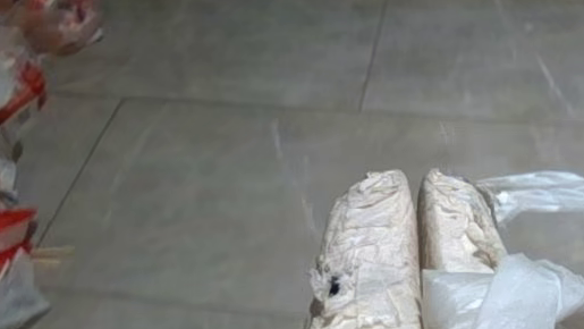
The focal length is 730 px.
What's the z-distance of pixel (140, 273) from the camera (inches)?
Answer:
About 39.4 inches
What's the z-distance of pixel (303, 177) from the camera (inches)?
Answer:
About 43.5 inches
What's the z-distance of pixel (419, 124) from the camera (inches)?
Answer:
About 45.9 inches
